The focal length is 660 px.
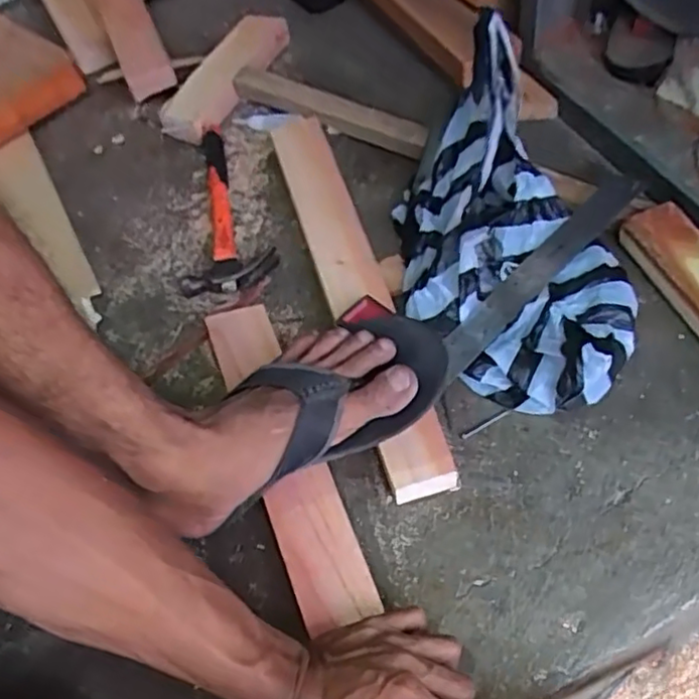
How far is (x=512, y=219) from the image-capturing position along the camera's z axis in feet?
2.13

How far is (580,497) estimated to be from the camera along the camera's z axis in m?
0.51

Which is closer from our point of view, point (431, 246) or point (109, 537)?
point (109, 537)

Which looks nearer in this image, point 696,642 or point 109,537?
point 109,537

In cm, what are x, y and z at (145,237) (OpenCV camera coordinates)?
(-21.7, -11.0, 79.2)

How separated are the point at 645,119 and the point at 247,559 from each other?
0.62 m

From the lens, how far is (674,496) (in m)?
0.50

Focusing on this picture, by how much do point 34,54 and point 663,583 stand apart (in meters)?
0.95

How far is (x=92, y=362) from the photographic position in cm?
41.7

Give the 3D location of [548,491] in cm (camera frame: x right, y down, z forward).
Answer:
(16.7, 11.9, 52.0)

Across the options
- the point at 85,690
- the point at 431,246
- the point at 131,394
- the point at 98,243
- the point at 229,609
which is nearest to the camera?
the point at 229,609

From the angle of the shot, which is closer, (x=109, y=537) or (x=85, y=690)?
(x=109, y=537)

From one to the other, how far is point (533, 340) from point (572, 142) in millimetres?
327

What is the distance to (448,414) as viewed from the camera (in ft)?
1.93

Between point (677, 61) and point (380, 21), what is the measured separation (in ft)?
1.23

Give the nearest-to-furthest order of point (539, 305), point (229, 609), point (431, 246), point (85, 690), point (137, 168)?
point (229, 609)
point (85, 690)
point (539, 305)
point (431, 246)
point (137, 168)

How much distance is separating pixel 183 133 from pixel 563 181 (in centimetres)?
44.7

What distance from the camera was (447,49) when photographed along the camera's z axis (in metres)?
0.83

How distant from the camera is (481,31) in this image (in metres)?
0.63

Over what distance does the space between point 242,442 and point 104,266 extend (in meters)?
0.37

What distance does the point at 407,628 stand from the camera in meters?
0.43

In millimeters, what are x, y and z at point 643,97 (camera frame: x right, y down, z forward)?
(326, -266, 759)

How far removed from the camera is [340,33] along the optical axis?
3.227ft
